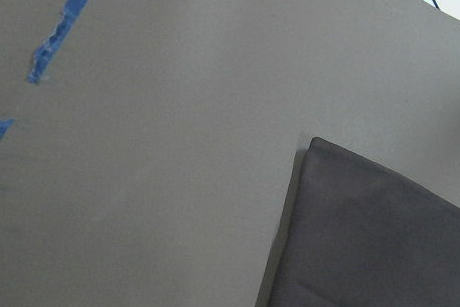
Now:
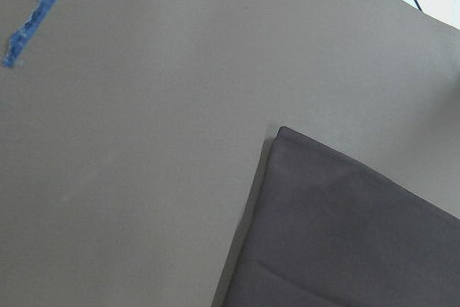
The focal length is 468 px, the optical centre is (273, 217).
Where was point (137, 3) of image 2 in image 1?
[162, 13]
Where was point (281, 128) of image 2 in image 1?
[313, 139]
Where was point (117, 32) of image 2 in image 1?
[143, 44]
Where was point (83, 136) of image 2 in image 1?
[111, 152]
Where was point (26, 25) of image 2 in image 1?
[51, 39]
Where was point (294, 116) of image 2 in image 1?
[325, 125]
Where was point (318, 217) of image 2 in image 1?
[355, 231]
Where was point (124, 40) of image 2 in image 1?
[150, 52]
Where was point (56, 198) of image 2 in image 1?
[86, 219]
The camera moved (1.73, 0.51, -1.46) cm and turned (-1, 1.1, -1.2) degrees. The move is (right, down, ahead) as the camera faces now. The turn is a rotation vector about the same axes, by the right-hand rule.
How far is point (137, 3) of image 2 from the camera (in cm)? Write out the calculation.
Same point in image 1: (162, 13)
Lens distortion: small
Without the rotation = (162, 13) rotated by (1, -1.1, 1.2) degrees = (156, 0)
Parallax in x = 156 - 137 = 19 px
Pixels from centre = 156 - 273 = -117 px
Depth = (focal length × move right - pixels from centre × move ahead) / parallax = (468 × 1.73 - (-117) × (-1.46)) / 19 = (809.64 - 170.82) / 19 = 638.82 / 19 = 33.6 cm
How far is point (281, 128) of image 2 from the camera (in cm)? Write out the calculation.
Same point in image 1: (313, 139)
Lens distortion: small
Without the rotation = (313, 139) rotated by (1, -1.1, 1.2) degrees = (306, 131)
Parallax in x = 306 - 281 = 25 px
Pixels from centre = 306 - 273 = 33 px
Depth = (focal length × move right - pixels from centre × move ahead) / parallax = (468 × 1.73 - 33 × (-1.46)) / 25 = (809.64 - (-48.18)) / 25 = 857.82 / 25 = 34.3 cm
